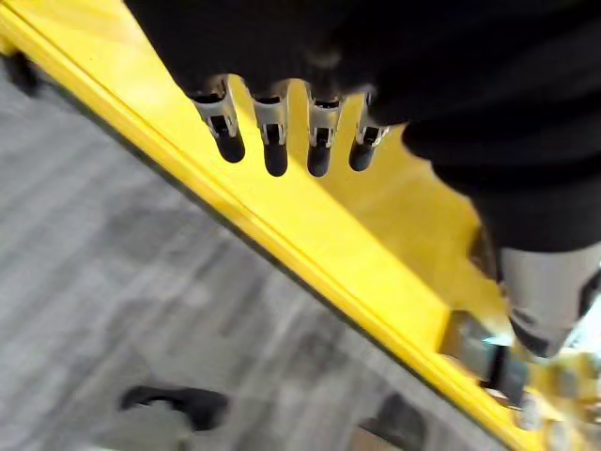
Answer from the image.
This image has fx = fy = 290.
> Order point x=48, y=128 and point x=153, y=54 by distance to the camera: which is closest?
point x=153, y=54
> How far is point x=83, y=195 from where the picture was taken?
55.1 centimeters
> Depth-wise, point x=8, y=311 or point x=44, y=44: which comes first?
point x=44, y=44
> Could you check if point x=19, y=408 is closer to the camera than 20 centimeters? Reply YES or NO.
NO
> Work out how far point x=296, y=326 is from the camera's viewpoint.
62.8 centimeters
